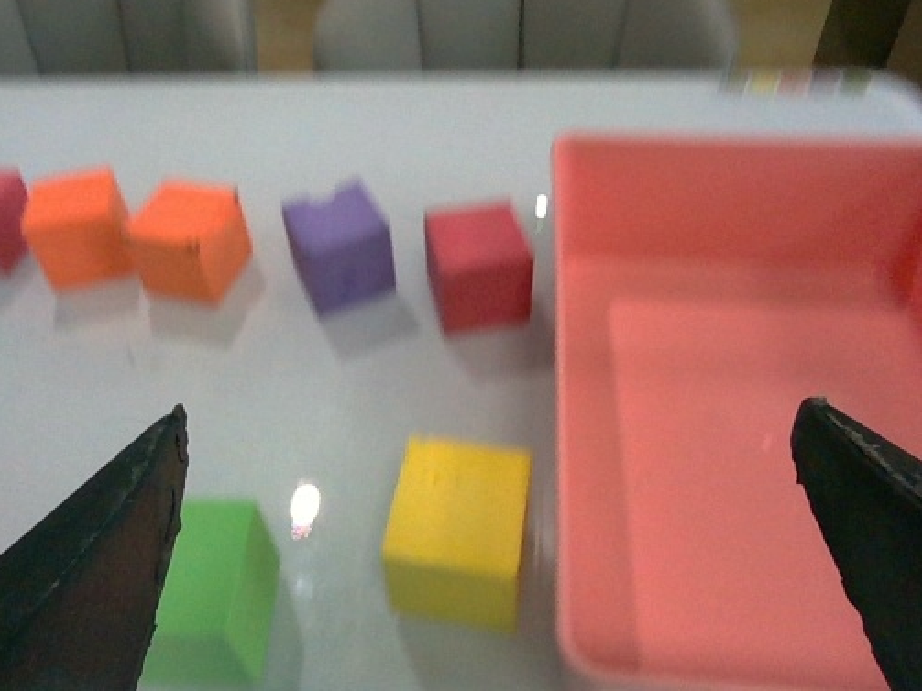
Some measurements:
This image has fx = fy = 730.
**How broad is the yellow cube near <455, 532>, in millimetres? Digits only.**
63

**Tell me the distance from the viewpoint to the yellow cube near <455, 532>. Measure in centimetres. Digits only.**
33.2

